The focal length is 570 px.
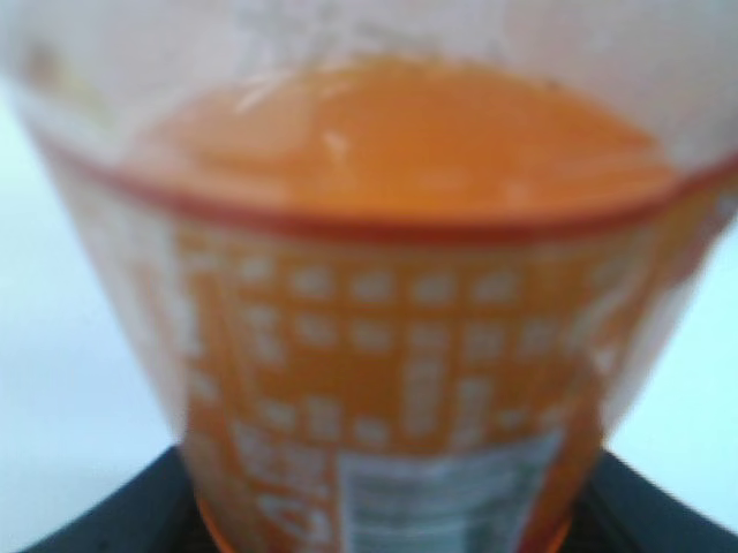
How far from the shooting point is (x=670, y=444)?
17.5 centimetres

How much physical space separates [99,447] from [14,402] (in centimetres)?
3.9

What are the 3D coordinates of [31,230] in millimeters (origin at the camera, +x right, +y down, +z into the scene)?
(-151, -12, 257)

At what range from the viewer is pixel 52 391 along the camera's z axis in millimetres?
196

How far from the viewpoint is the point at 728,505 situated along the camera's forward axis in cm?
16.1

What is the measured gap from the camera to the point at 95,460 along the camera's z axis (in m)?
0.177

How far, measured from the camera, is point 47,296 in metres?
0.230

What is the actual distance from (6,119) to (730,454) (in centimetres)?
32.0

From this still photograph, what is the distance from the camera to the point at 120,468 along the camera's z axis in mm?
175

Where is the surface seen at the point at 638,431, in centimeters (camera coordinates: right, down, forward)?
(8.4, 5.4, 17.9)

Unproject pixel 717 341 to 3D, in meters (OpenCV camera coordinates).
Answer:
(0.123, 0.030, 0.203)

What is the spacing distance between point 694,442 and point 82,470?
0.187 metres

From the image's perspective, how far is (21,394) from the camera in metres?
0.196

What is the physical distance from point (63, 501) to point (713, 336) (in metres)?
0.219

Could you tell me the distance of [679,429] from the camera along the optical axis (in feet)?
0.585

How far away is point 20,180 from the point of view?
0.268m
